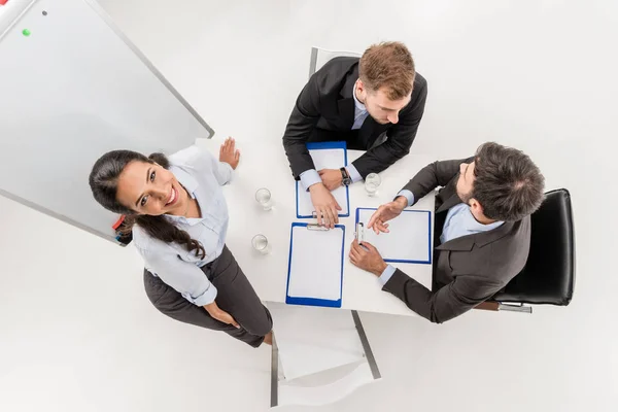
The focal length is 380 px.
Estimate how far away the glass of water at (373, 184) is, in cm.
161.1
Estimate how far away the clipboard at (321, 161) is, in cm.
172.2
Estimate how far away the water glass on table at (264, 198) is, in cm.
159.0
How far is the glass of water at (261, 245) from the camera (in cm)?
153.7
